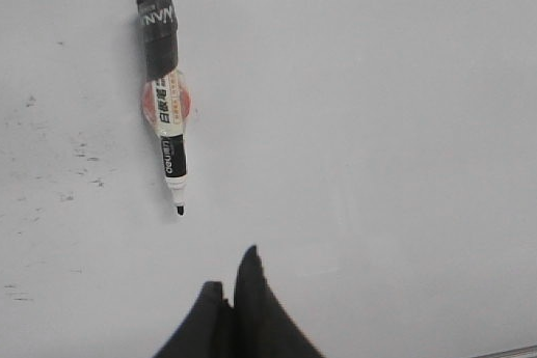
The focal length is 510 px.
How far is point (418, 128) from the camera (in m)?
0.363
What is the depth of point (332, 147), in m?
0.360
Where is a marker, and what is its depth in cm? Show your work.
Position in the image: (165, 100)
Endpoints: (142, 104), (190, 102)
Span in the image = √((190 − 142)² + (104 − 102)²) = 48 px
Real span ≈ 2.9 cm
Distance = focal length × real span ÷ span in the image = 510 × 2.9 ÷ 48 = 30.8 cm
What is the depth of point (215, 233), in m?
0.376
